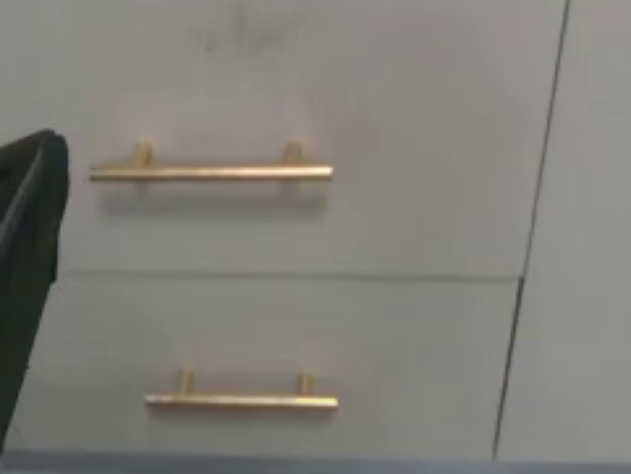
the surface at (x=459, y=119) vs the surface at (x=590, y=276) closest - The surface at (x=459, y=119)
the surface at (x=24, y=92) vs the surface at (x=540, y=391) closest - The surface at (x=24, y=92)
the surface at (x=132, y=158) vs the surface at (x=98, y=404) closest - The surface at (x=132, y=158)
the surface at (x=477, y=284) depth - 23.1 inches
